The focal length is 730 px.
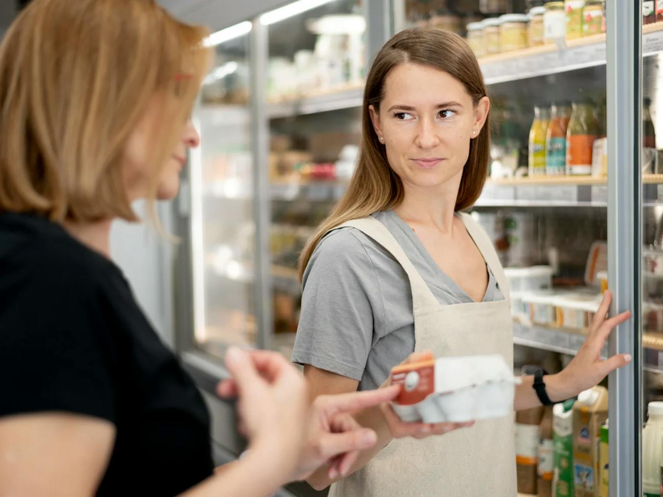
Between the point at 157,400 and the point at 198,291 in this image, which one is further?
the point at 198,291

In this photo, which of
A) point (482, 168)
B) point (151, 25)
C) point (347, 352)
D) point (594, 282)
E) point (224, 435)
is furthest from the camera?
point (224, 435)

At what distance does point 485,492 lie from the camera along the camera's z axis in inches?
59.5

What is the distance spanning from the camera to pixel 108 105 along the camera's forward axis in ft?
2.67

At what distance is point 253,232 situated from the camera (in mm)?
3994

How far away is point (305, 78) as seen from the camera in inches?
146

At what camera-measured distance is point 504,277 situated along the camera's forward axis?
5.46ft

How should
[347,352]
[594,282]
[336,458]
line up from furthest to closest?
1. [594,282]
2. [347,352]
3. [336,458]

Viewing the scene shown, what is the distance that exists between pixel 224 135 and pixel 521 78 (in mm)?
2555

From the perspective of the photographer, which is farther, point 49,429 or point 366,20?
point 366,20

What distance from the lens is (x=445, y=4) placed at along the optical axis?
2574mm

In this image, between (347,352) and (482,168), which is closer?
(347,352)

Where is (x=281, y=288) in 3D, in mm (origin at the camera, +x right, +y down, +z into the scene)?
(-257, 205, 3801)

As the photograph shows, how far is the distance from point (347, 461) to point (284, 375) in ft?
0.73

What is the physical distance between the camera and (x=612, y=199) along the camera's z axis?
1.80 metres

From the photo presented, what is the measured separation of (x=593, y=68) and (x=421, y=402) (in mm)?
1485

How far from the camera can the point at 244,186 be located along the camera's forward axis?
4379mm

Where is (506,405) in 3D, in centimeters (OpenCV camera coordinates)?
(23, 21, 98)

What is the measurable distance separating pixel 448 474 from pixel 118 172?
0.96m

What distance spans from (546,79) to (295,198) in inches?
75.6

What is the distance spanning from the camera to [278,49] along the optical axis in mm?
4102

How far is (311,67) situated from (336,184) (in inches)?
26.6

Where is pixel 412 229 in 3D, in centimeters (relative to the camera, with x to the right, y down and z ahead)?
(17, -4, 155)
